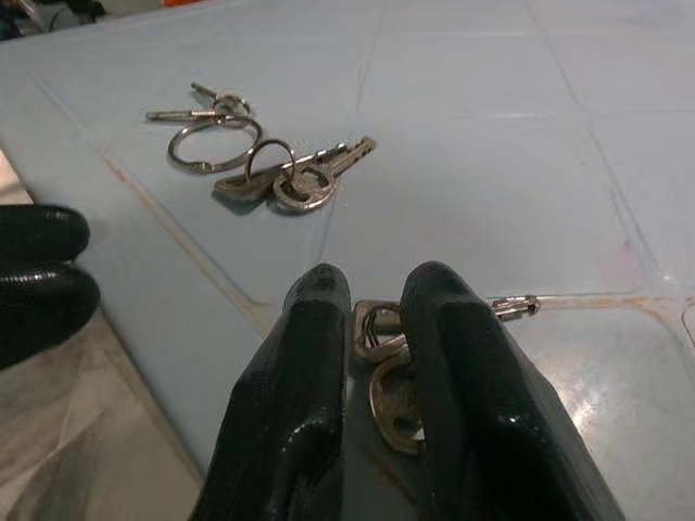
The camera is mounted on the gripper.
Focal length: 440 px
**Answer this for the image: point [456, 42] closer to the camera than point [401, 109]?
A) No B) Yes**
A

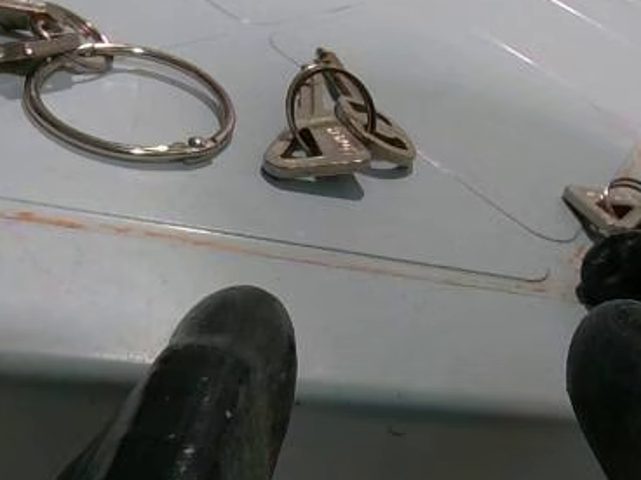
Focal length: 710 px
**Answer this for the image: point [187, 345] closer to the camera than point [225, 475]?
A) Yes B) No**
B

